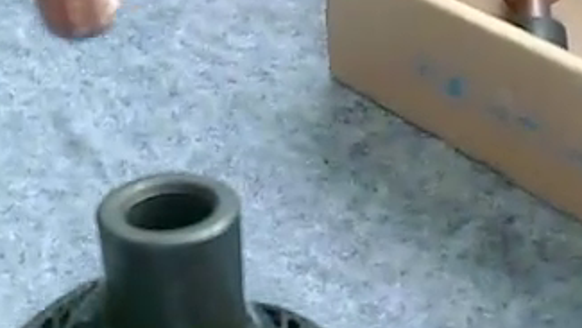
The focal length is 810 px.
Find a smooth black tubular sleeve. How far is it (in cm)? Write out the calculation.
Pixel: (174, 312)
Edges: (107, 322), (245, 306)
Apparent size = √((245 - 107)² + (322 - 306)²) = 139 px
Physical size ≈ 1.9 cm
Depth = focal length · physical size / apparent size = 810 · 1.9 / 139 = 11.1 cm
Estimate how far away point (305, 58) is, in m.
0.27
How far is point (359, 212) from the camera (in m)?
0.23
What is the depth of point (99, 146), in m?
0.26
